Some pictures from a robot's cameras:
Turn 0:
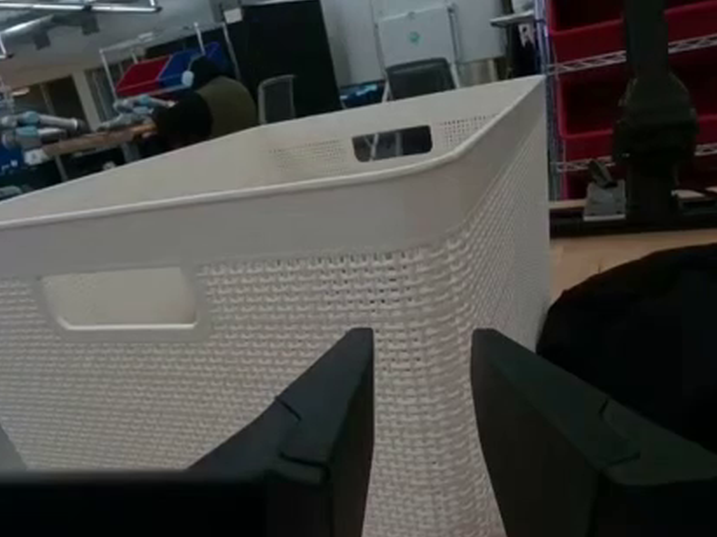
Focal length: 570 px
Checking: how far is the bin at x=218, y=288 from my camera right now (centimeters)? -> 18.3 cm
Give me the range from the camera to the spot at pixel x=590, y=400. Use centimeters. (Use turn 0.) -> 7.4 cm
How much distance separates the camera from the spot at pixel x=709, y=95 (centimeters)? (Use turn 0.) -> 190.1 cm
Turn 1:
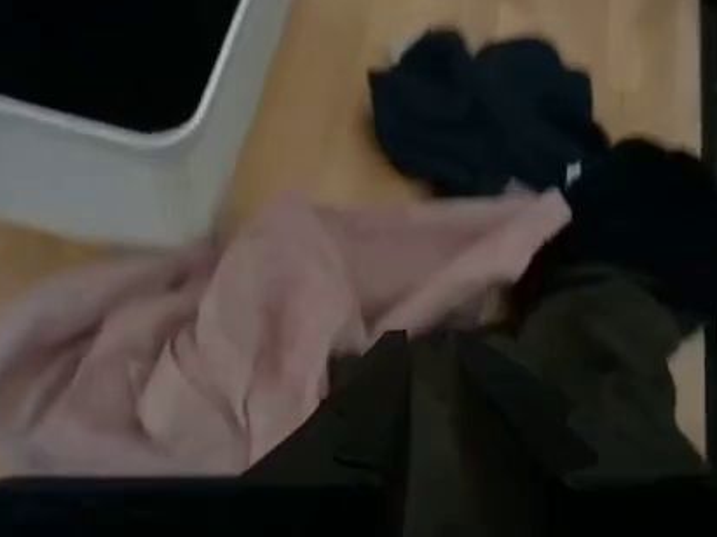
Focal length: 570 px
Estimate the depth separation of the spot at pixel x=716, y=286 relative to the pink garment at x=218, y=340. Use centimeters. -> 15.3 cm
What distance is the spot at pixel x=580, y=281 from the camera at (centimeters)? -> 45.1 cm
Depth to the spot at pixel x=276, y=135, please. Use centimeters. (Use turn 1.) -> 50.0 cm
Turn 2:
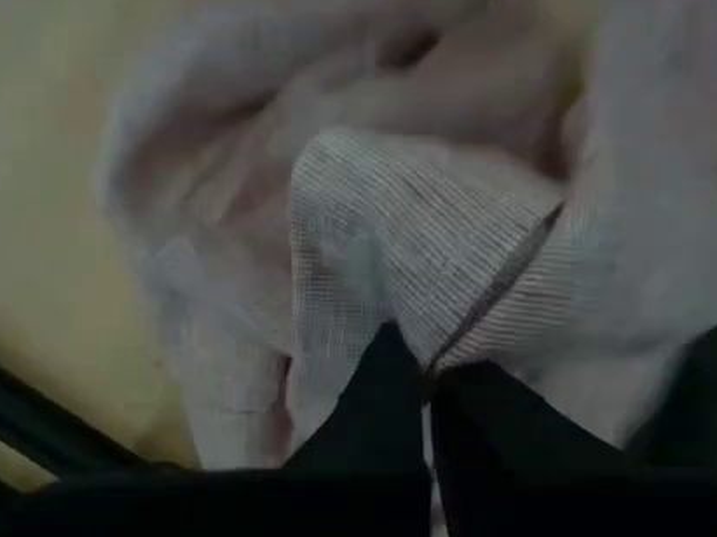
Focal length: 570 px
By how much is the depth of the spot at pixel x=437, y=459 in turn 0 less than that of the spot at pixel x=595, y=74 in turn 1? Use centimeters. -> 41.5 cm
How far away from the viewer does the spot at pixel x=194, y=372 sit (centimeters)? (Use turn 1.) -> 34.0 cm
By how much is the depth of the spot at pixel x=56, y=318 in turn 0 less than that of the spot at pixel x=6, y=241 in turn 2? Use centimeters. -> 7.7 cm
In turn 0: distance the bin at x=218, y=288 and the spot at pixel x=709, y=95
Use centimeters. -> 222.2 cm
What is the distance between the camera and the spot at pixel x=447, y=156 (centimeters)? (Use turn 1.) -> 49.2 cm
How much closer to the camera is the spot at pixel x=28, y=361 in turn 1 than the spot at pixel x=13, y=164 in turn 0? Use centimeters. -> 344.1 cm
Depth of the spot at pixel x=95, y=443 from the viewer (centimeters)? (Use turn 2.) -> 30.0 cm
